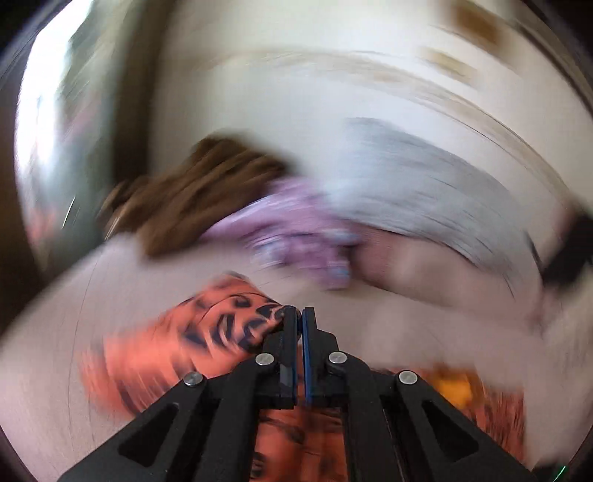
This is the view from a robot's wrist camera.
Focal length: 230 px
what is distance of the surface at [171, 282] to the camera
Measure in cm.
The surface at [171, 282] is at a depth of 32.3 cm.
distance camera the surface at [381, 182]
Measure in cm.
In this image, the depth of the surface at [381, 182] is roughly 40.1 cm.
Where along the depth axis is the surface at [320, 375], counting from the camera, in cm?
Measured from the camera, the surface at [320, 375] is 7.3 cm away.
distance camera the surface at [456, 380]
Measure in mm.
From where the picture was taken, the surface at [456, 380] is about 259 mm away.
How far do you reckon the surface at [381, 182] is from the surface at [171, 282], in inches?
The surface at [381, 182] and the surface at [171, 282] are 16.3 in apart.
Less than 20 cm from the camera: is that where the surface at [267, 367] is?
yes
